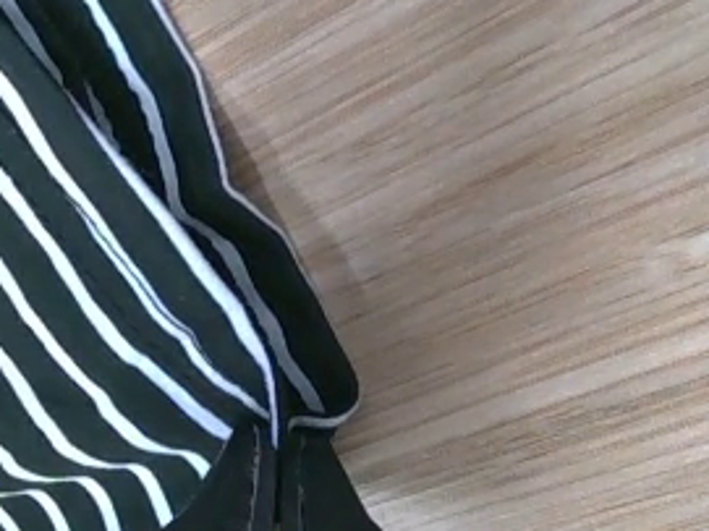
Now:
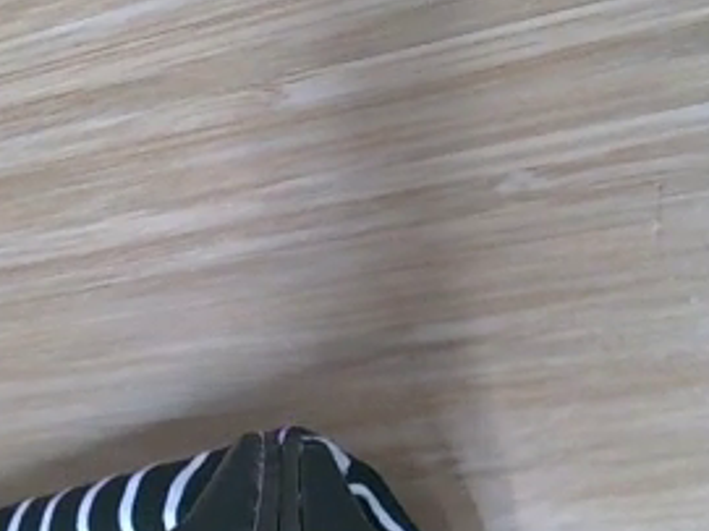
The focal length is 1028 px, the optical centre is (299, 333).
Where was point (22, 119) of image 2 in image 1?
out of view
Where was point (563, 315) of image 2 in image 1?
out of view
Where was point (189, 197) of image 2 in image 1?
out of view
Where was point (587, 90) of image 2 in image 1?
out of view
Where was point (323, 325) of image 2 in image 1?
out of view
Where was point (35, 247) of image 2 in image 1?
out of view
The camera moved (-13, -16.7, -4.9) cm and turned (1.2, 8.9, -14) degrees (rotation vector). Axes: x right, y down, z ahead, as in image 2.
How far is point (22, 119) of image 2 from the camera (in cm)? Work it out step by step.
Match in image 1: out of view, so can't triangulate
Depth by eye: about 18.2 cm
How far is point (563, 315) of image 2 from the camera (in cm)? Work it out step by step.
Match in image 1: out of view, so can't triangulate
Depth by eye: about 16.5 cm
